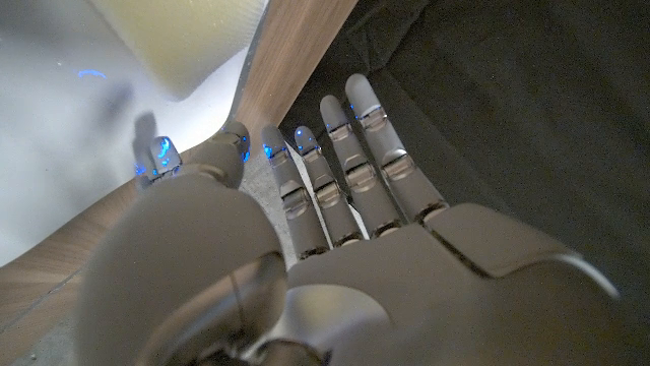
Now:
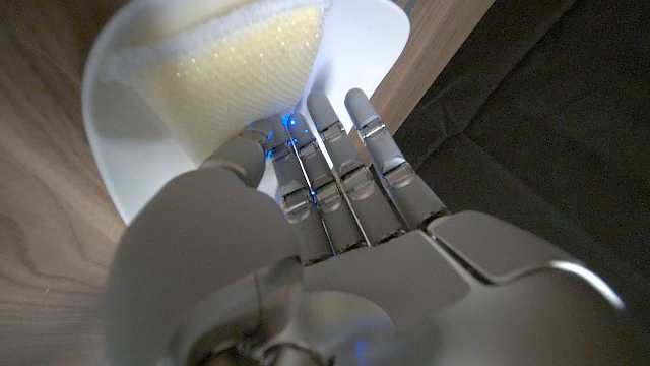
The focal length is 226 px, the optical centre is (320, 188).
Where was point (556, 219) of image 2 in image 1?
[452, 153]
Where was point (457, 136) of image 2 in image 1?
[379, 71]
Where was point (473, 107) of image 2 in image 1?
[395, 38]
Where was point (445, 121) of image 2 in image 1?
[368, 53]
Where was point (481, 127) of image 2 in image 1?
[402, 62]
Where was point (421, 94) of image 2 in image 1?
[342, 17]
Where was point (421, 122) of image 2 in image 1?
[346, 52]
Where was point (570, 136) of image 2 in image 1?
[472, 77]
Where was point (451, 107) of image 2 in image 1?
[374, 36]
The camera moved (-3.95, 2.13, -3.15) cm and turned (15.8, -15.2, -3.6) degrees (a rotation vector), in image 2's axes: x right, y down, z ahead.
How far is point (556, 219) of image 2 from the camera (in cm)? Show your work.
Same point in image 1: (452, 153)
Lens distortion: small
With the camera's turn undone = (452, 153) rotated by (-15.8, 15.2, 3.6) degrees = (550, 228)
Shift in y = 228 - 219 = 9 px, too small to triangulate
Depth ≈ 40.5 cm
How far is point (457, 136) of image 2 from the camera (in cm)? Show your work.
Same point in image 1: (379, 71)
Lens distortion: small, but non-square pixels can throw off triangulation
Depth ≈ 46.6 cm
